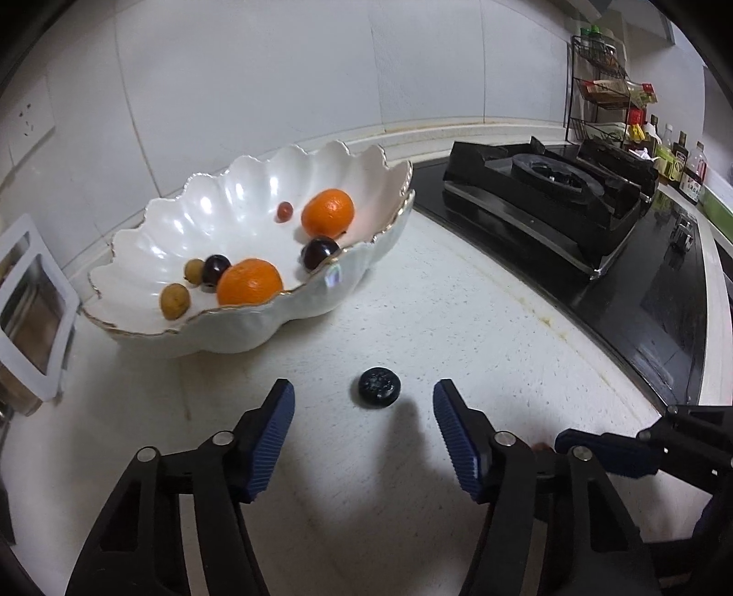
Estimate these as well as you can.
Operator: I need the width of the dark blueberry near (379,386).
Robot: 2.2 centimetres.
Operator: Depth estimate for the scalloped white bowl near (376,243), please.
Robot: 14.3 centimetres.
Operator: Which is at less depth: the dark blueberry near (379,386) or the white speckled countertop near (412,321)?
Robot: The dark blueberry.
